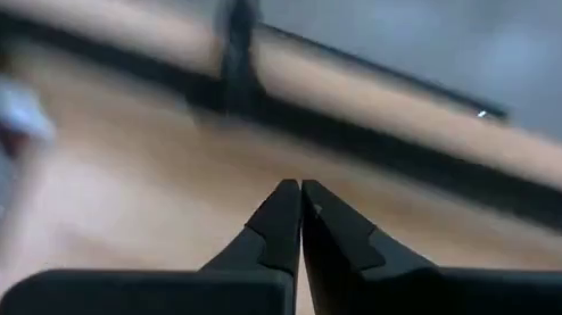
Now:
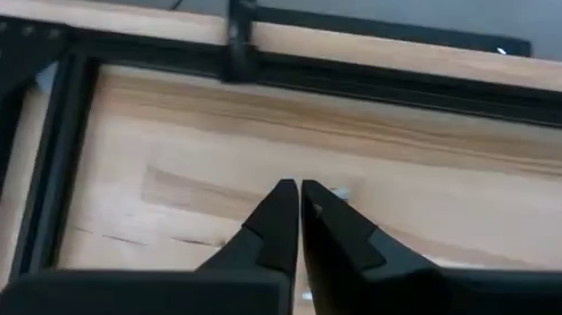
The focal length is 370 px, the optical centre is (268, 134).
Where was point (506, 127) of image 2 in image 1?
[553, 242]
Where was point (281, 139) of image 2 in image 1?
hidden
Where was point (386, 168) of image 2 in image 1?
hidden
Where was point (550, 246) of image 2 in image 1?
out of view
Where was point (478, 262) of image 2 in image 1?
out of view
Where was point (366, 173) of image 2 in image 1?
hidden
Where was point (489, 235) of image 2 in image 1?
out of view
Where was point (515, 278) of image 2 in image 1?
on the gripper
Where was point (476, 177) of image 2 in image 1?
hidden
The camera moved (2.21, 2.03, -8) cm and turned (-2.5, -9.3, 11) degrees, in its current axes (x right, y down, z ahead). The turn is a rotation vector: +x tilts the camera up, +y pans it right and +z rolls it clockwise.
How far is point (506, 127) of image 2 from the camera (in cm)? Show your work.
Match in image 1: (553, 242)
Lens distortion: small
Without the rotation = (553, 242) rotated by (2.5, 9.3, -11) degrees = (677, 170)
Shift in x = 677 - 506 = 171 px
Pixels from centre = 677 - 268 = 409 px
Depth = (focal length * move right - pixels from centre * move ahead) / shift = (370 * 2.21 - 409 * (-8)) / 171 = (817.7 - (-3272)) / 171 = 4089.7 / 171 = 23.9 cm
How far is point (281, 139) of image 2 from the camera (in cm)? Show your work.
Match in image 1: hidden, so can't triangulate
Depth by eye ≈ 25.1 cm
